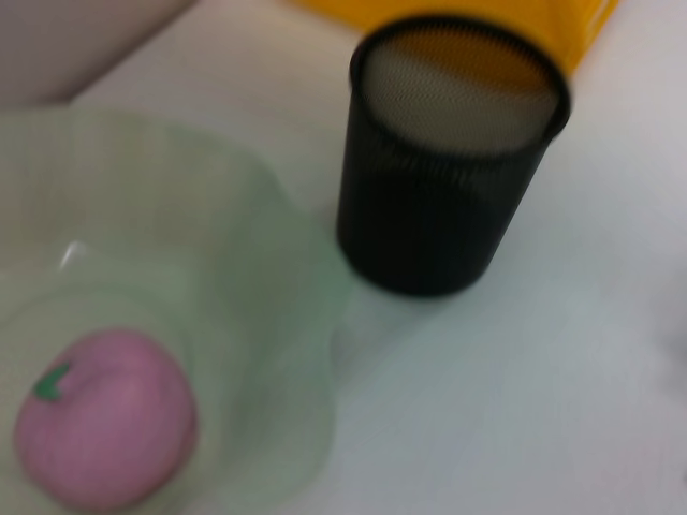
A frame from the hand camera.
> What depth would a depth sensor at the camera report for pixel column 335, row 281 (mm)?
249mm
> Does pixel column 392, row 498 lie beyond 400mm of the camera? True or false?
false
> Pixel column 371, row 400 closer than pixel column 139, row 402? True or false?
false
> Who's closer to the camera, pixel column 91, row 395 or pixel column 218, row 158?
pixel column 91, row 395
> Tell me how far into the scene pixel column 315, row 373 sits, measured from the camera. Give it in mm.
226mm
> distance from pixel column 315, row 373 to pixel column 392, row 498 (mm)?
68mm
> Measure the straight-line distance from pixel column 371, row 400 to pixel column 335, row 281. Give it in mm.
61mm
